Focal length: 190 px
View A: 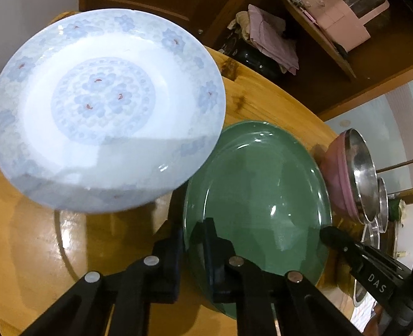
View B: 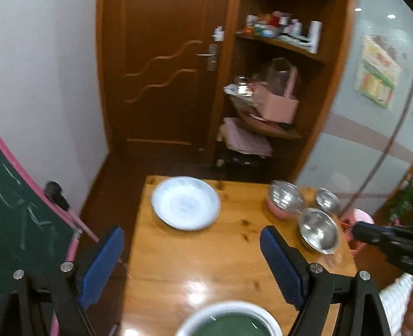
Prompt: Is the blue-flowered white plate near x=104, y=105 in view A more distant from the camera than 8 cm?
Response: Yes

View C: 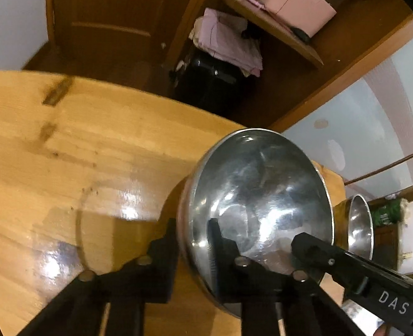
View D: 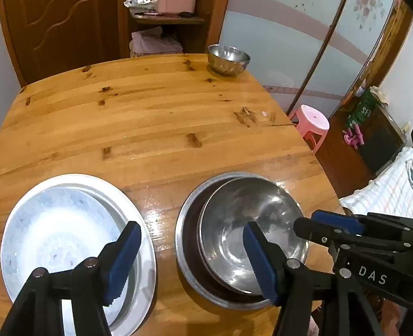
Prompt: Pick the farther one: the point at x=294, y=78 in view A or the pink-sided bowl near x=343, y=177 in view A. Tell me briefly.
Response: Probably the point at x=294, y=78 in view A.

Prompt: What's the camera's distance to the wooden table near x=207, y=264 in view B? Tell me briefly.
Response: I'd say 40.9 cm.

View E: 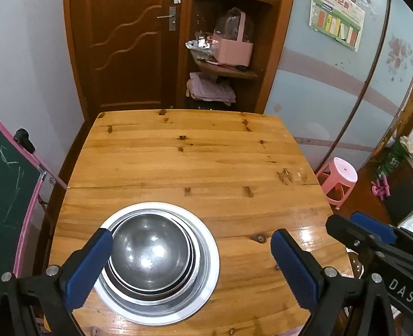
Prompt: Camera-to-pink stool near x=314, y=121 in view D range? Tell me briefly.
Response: It's roughly 112.3 cm from the lens.

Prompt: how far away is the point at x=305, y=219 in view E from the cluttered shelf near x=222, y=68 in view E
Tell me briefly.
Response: Just about 80.0 cm.

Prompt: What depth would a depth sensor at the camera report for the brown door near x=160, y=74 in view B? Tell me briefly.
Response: About 119.2 cm.

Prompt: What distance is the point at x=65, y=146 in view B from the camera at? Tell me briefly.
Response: Looks like 85.1 cm.

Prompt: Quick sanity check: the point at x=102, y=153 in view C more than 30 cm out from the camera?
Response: No

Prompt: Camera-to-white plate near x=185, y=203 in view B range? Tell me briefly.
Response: The depth is 53.2 cm.

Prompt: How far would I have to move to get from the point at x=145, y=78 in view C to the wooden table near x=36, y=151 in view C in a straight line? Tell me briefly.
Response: Roughly 105.5 cm.

